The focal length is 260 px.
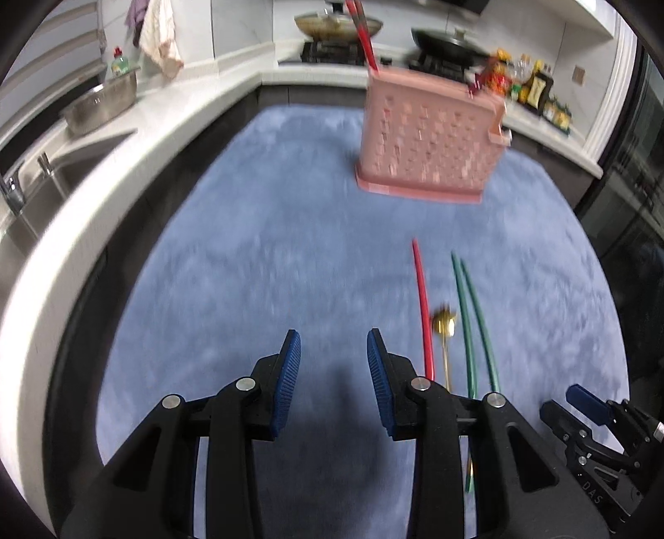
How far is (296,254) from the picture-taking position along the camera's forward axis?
245mm

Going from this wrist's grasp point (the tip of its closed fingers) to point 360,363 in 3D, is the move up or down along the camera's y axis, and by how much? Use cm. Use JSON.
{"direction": "down", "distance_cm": 3.9}

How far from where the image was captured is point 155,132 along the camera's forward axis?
0.29 metres

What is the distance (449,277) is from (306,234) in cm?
15.3

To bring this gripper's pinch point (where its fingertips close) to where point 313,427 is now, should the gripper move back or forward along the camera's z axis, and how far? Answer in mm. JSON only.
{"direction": "forward", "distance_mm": 29}

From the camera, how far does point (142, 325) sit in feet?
0.62

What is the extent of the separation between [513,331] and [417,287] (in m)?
0.12

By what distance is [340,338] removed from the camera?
200 mm

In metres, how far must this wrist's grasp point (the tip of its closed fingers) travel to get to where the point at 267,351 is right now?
0.08

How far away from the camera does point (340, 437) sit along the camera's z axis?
0.16 metres

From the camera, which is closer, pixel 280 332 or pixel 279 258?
pixel 280 332

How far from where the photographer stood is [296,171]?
320 millimetres

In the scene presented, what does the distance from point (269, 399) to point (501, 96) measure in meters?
1.27

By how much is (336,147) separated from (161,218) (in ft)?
0.98

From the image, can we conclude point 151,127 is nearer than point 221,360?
No

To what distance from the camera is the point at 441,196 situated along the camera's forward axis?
11.96 inches

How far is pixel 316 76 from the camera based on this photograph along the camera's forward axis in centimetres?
53.8

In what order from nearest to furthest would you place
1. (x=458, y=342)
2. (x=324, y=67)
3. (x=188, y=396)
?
(x=188, y=396) < (x=458, y=342) < (x=324, y=67)

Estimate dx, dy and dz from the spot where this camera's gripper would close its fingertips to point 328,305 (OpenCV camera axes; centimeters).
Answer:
(-0.3, -0.4, 8.5)

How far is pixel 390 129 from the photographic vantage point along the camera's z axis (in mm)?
236

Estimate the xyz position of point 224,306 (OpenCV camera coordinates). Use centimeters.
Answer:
(-9.5, 3.2, 20.9)

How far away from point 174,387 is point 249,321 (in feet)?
0.29

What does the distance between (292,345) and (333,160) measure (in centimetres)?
30.1

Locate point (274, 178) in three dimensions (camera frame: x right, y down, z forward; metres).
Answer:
(-0.076, -0.118, 0.310)

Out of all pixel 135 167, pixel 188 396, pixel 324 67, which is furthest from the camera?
pixel 324 67

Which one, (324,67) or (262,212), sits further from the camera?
(324,67)

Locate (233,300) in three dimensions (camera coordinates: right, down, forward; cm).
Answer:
(-8.8, 2.8, 21.3)
